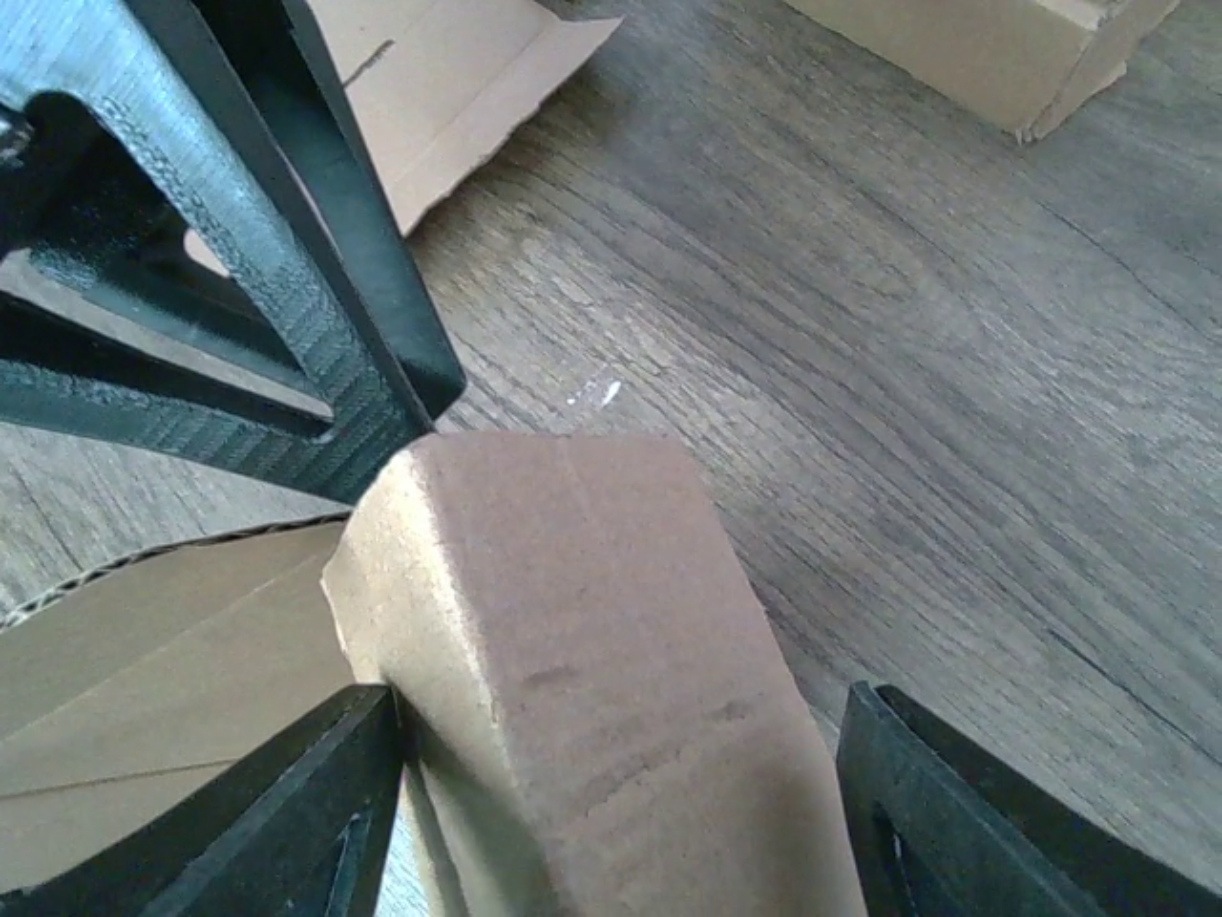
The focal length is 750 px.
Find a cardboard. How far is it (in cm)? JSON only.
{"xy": [625, 759], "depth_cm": 8.0}
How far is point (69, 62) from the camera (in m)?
0.075
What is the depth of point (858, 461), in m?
0.296
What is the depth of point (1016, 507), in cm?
28.3
